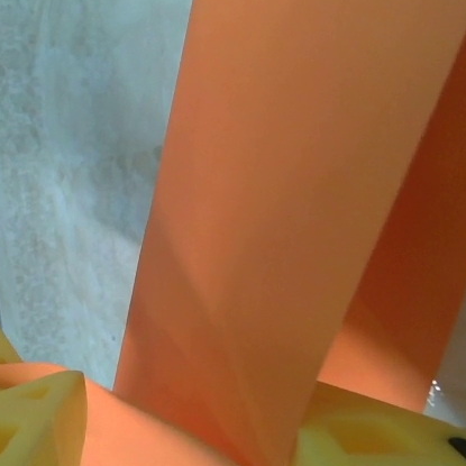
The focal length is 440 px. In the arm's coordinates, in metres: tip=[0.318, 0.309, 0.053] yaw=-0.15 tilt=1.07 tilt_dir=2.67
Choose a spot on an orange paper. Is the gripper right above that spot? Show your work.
Orange paper: at (319, 54)
Where the gripper would land: (315, 345)
Offset right in the picture: about 0.028 m
Offset up in the picture: about 0.064 m
Picture right, in the arm's axes = (cos(yaw), sin(yaw)) = (cos(-0.15), sin(-0.15)) = (0.989, -0.149)
Picture up, in the arm's axes = (-sin(yaw), cos(yaw)) = (0.149, 0.989)
Move = offset right * picture right + offset up * picture up = 0.028 * (0.989, -0.149) + 0.064 * (0.149, 0.989) = (0.037, 0.059) m
Goal = tip + move = (0.318, 0.309) + (0.037, 0.059) = (0.355, 0.368) m
Length of the move = sqrt(0.037^2 + 0.059^2) = 0.070 m
Lined up (within 0.02 m)? 0.070 >= 0.02, so no
